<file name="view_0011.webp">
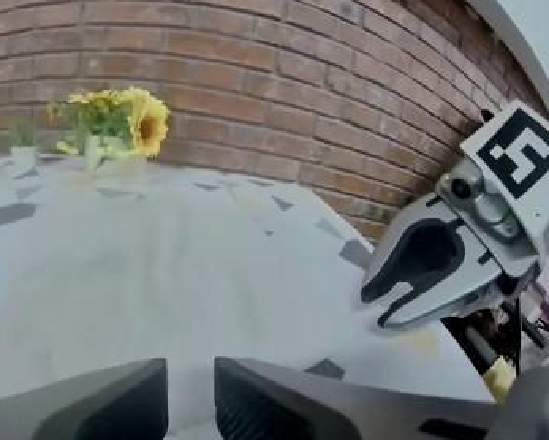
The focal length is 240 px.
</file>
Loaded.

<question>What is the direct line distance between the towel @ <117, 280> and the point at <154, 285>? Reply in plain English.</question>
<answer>The straight-line distance between the towel @ <117, 280> and the point at <154, 285> is 1.3 inches.</answer>
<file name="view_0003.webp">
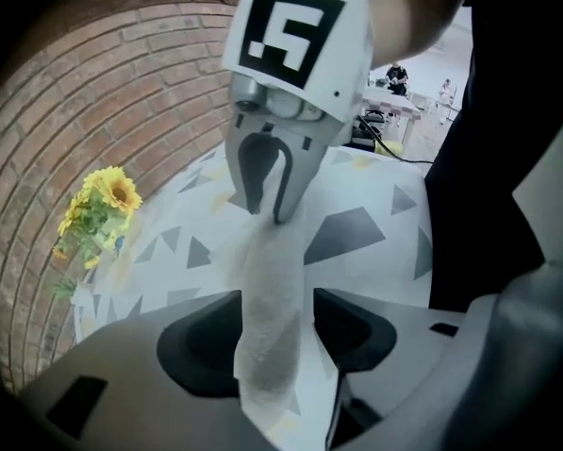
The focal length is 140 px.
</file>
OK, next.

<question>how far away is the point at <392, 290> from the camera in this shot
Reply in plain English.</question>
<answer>The estimated depth of the point at <392, 290> from the camera is 4.8 inches.</answer>
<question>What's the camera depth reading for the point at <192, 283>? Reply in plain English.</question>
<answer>The point at <192, 283> has a depth from the camera of 6.4 inches.</answer>
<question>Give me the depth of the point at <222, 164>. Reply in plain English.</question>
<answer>The distance from the camera to the point at <222, 164> is 13.7 inches.</answer>
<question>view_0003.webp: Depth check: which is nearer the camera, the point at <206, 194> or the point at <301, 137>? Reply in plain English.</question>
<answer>Looking at the point at <206, 194> and the point at <301, 137>, what sits nearer the lens is the point at <301, 137>.</answer>
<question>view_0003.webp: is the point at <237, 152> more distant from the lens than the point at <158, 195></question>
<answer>no</answer>
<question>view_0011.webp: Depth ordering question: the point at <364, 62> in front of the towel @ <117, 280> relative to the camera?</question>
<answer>no</answer>
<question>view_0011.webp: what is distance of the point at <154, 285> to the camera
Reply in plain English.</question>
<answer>In camera coordinates, the point at <154, 285> has a depth of 7.1 inches.</answer>
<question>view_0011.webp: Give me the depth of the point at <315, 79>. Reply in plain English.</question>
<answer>The depth of the point at <315, 79> is 21.4 inches.</answer>
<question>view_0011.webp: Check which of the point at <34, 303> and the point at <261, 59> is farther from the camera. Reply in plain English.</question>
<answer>Comparing the point at <261, 59> and the point at <34, 303>, the more distant object is the point at <261, 59>.</answer>
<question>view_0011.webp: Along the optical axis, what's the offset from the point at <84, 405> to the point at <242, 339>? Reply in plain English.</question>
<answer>The offset in depth of the point at <242, 339> relative to the point at <84, 405> is 4.9 inches.</answer>
